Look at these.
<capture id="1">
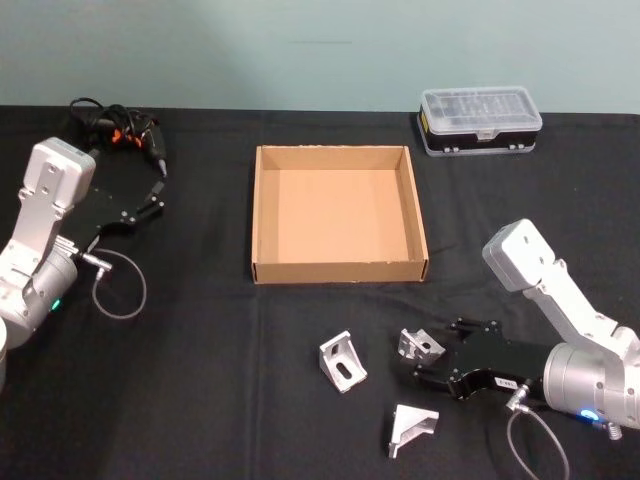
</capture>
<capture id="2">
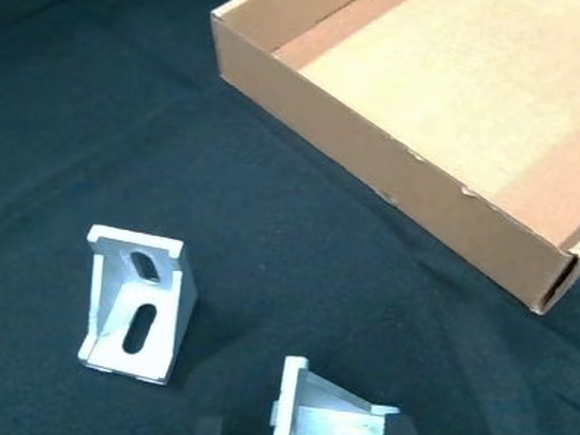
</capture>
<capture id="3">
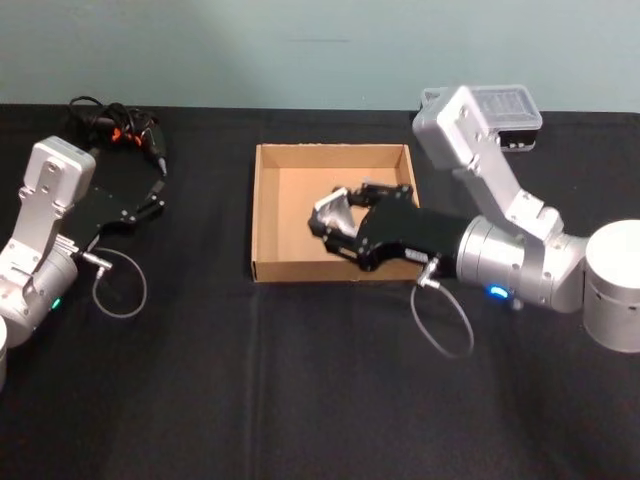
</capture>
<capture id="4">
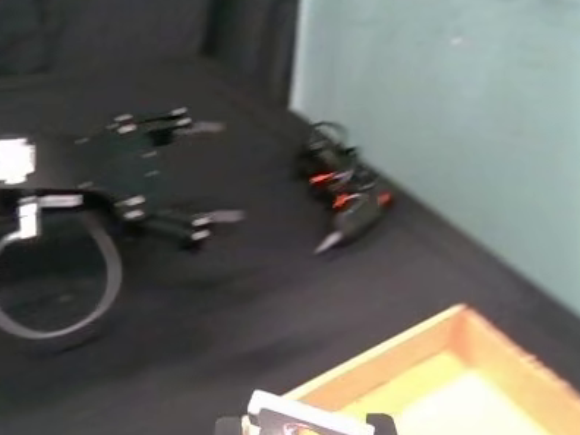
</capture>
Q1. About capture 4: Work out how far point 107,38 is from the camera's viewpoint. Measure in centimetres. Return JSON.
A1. {"answer_cm": 83.0}

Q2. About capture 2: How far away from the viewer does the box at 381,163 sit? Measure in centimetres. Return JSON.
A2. {"answer_cm": 25.3}

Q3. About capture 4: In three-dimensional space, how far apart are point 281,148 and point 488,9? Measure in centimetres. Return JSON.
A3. {"answer_cm": 37.3}

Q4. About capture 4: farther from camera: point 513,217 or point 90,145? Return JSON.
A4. {"answer": "point 513,217"}

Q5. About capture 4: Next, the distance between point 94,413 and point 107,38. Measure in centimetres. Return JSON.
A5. {"answer_cm": 63.5}

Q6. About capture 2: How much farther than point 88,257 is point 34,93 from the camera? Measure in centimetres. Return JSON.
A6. {"answer_cm": 6.2}

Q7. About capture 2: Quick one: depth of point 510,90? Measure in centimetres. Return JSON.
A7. {"answer_cm": 30.7}

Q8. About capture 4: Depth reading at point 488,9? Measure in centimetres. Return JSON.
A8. {"answer_cm": 79.3}

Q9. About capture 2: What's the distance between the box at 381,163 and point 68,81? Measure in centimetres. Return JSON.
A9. {"answer_cm": 18.2}

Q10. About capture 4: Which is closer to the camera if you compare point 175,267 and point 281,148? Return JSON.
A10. {"answer": "point 175,267"}

